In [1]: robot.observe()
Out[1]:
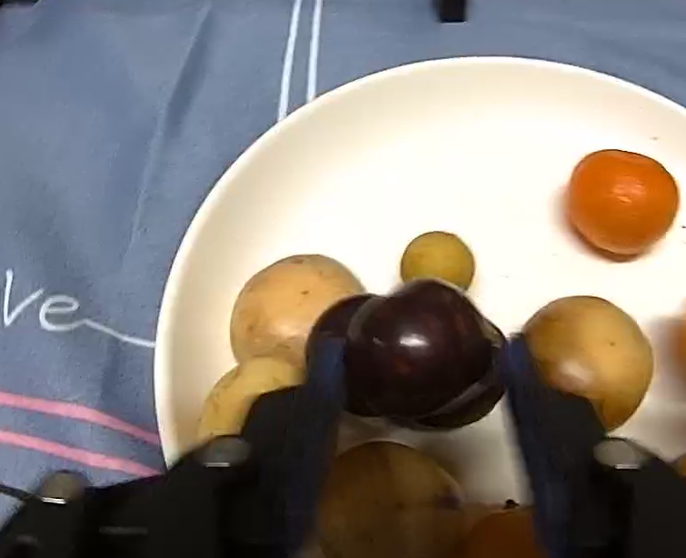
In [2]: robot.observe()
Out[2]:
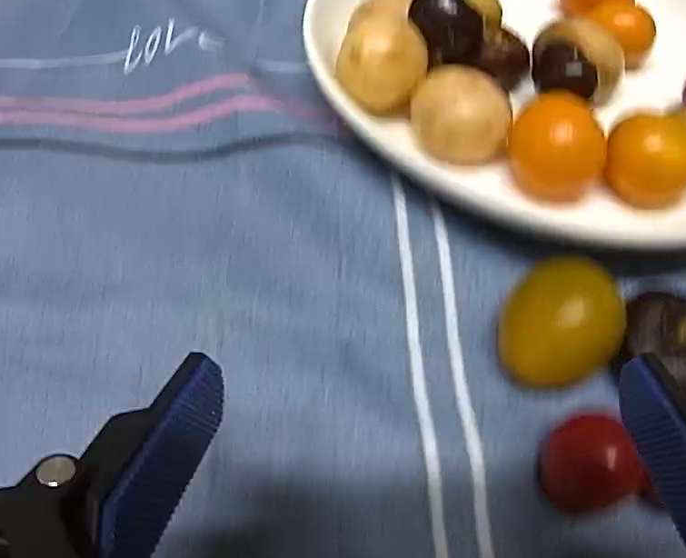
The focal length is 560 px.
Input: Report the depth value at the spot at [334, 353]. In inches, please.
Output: That's 7.1 inches.
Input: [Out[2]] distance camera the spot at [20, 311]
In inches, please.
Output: 7.4 inches.
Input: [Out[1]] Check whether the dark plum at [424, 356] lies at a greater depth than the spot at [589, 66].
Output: No.
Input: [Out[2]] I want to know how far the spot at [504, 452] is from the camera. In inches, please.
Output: The depth is 6.3 inches.
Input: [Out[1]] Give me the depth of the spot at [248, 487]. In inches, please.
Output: 3.2 inches or so.
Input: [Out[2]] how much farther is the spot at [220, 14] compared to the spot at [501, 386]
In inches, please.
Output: 4.3 inches.
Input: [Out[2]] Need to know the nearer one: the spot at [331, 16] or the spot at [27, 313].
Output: The spot at [27, 313] is the nearer one.
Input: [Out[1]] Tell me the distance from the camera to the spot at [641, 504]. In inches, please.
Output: I'd say 2.5 inches.
